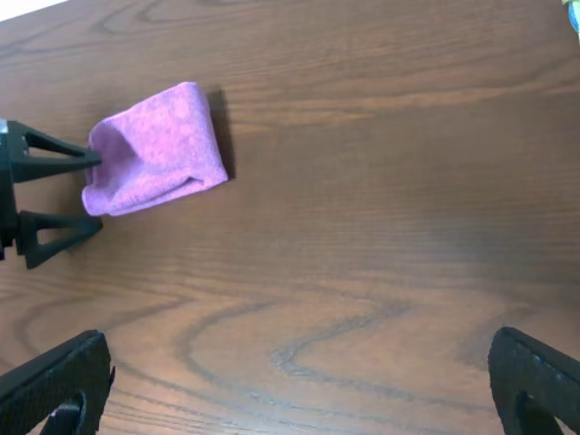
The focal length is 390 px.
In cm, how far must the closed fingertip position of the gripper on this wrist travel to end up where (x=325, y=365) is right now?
21.8

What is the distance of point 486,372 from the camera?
0.26 metres

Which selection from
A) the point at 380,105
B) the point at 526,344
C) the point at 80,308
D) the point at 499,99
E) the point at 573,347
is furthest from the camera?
the point at 80,308

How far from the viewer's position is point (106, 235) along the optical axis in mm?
430

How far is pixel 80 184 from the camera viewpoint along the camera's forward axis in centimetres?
48.0

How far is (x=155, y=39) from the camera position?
0.55 meters

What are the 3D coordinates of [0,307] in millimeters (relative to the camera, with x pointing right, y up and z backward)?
(-326, -101, -441)

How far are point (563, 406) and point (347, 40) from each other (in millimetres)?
424

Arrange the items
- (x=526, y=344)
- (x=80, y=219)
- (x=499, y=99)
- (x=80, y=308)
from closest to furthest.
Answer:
(x=526, y=344)
(x=499, y=99)
(x=80, y=308)
(x=80, y=219)

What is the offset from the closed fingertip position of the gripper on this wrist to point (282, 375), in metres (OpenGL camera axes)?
(-0.007, -0.088, -0.210)

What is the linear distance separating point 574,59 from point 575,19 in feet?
0.12

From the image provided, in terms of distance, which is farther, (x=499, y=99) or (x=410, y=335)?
(x=499, y=99)

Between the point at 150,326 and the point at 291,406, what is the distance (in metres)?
0.15

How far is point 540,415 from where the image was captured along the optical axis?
3.07 inches

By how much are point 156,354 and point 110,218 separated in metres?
0.17

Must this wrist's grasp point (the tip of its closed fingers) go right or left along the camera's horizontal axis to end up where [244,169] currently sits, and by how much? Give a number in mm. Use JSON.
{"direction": "left", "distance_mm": 47}

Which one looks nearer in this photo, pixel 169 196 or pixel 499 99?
pixel 499 99

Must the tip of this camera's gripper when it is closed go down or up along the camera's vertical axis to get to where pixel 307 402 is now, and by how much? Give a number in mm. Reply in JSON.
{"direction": "down", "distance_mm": 103}

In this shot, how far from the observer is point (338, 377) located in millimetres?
290

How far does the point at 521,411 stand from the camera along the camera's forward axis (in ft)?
0.26

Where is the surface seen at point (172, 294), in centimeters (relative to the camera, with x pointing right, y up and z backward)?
(-11.1, -7.2, -37.0)

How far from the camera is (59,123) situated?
0.55m

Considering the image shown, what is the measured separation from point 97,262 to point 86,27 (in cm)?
43.9

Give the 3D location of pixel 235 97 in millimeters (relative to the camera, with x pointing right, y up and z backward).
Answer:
(-63, 138, -449)

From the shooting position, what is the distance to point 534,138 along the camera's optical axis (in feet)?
1.02

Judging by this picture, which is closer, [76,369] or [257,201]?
[76,369]

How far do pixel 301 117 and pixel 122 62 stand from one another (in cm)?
31.8
